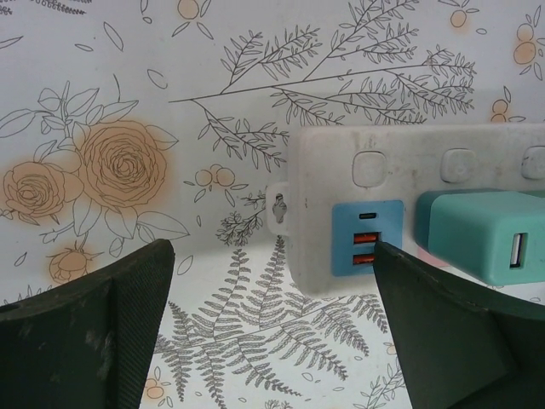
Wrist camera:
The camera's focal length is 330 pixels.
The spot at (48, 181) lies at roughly 0.15 metres from the camera.
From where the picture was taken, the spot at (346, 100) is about 0.17 metres away.
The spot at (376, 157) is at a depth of 0.14 metres.
